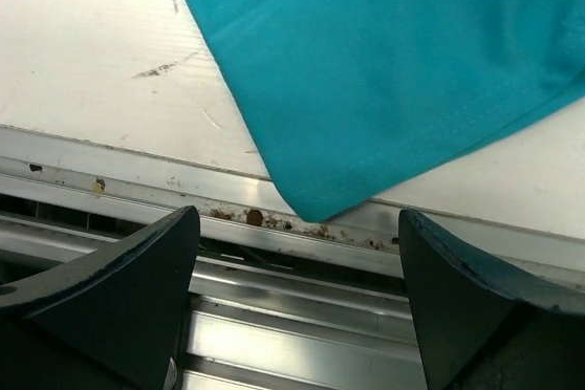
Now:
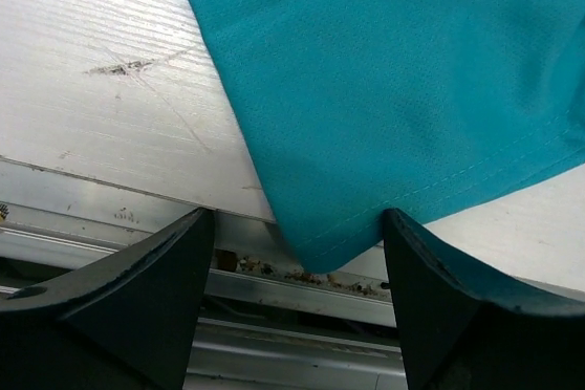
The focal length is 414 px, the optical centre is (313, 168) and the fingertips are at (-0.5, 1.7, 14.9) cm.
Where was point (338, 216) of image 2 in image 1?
[319, 174]
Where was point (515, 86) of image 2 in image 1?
[476, 40]
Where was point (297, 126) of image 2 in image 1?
[279, 100]
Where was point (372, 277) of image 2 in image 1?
[377, 230]
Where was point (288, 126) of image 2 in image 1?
[273, 102]
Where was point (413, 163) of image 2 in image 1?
[382, 124]
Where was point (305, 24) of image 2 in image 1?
[280, 18]
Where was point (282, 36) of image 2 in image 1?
[263, 30]
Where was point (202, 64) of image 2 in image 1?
[209, 60]
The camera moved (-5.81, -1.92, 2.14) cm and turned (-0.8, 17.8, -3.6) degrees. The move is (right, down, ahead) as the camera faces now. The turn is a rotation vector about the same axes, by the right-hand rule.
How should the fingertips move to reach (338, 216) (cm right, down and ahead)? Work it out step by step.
Same point in image 1: (319, 174)
Lens distortion: small
Without the rotation = (319, 174) rotated by (0.8, -17.8, 3.6) degrees = (187, 165)
Disparity in x = 187 - 338 = -151 px
Pixels from centre = 187 - 313 = -126 px
Depth = (focal length * move right - pixels from centre * move ahead) / disparity = (414 * (-5.81) - (-126) * 2.14) / (-151) = (-2405.34 - (-269.64)) / (-151) = -2135.7 / (-151) = 14.1 cm
Right of the camera = (x - centre x) * depth / focal length = (338 - 313) * 14.1 / 414 = 0.9 cm
Down from the camera = (y - centre y) * depth / focal length = (216 - 168) * 14.1 / 414 = 1.6 cm
From the fingertips = (right, down, depth) - fingertips = (0.9, 1.6, 14.1) - (-0.5, 1.7, 14.9) = (1.4, -0.1, -0.8) cm
Between the fingers? yes
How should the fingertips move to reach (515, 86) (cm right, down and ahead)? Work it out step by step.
Same point in image 1: (476, 40)
Lens distortion: small
Without the rotation = (476, 40) rotated by (0.8, -17.8, 3.6) degrees = (347, 49)
Disparity in x = 347 - 515 = -168 px
Pixels from centre = 347 - 313 = 34 px
Depth = (focal length * move right - pixels from centre * move ahead) / disparity = (414 * (-5.81) - 34 * 2.14) / (-168) = (-2405.34 - 72.76) / (-168) = -2478.1 / (-168) = 14.8 cm
Right of the camera = (x - centre x) * depth / focal length = (515 - 313) * 14.8 / 414 = 7.2 cm
Down from the camera = (y - centre y) * depth / focal length = (86 - 168) * 14.8 / 414 = -2.9 cm
From the fingertips = (right, down, depth) - fingertips = (7.2, -2.9, 14.8) - (-0.5, 1.7, 14.9) = (7.7, -4.6, -0.1) cm
Between the fingers? no
